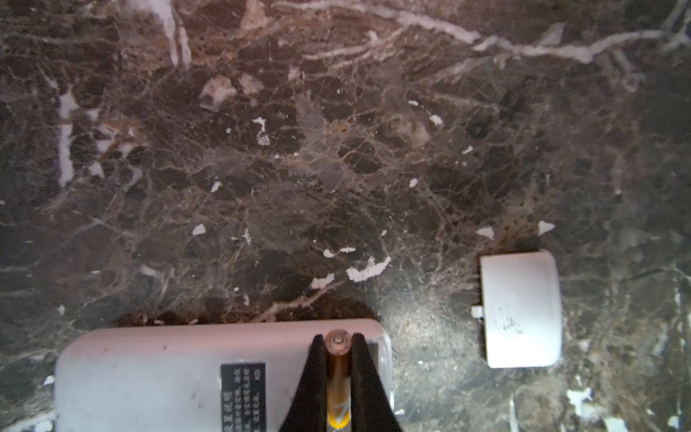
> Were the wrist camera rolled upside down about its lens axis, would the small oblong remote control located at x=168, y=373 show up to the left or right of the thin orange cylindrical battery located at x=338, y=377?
right
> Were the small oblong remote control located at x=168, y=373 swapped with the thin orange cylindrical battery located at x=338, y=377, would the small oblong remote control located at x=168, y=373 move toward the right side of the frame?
yes
